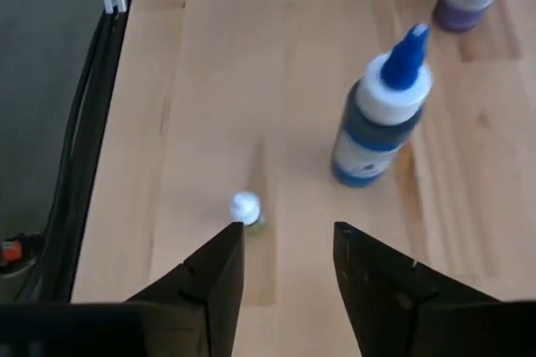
Imagine someone sliding the tiny white-capped bottle seen at 247,209 over to the blue-capped bottle seen at 380,111. Right or left, in the image? Answer: right
If someone slid the blue-capped bottle seen at 380,111 over to the tiny white-capped bottle seen at 247,209, would it travel up or down in the frame? Answer: down
